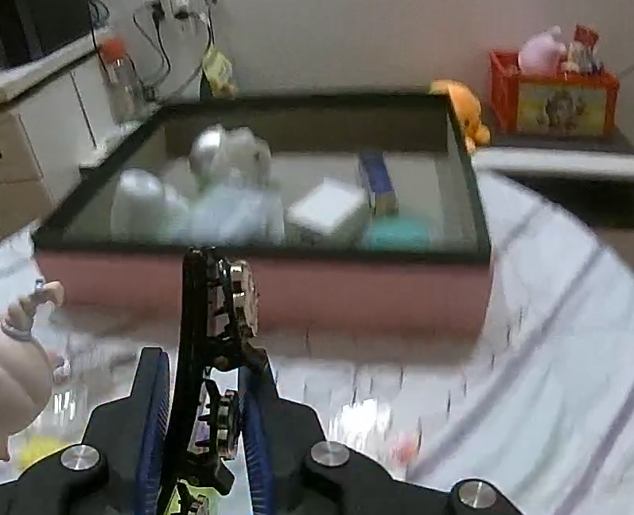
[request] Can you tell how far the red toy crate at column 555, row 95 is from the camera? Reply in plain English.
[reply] Around 104.8 cm.
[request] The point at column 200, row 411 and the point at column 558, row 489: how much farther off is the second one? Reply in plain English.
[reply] by 7.9 cm
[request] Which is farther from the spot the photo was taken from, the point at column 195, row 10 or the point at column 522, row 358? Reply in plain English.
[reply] The farther one is the point at column 195, row 10.
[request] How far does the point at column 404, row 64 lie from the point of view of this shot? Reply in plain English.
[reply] I'd estimate 127.0 cm.
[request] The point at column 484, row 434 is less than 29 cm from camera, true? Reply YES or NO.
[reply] YES
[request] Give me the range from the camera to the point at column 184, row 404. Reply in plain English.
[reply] Around 9.6 cm.
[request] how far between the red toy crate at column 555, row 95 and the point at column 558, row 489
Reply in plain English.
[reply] It comes to 110.3 cm.
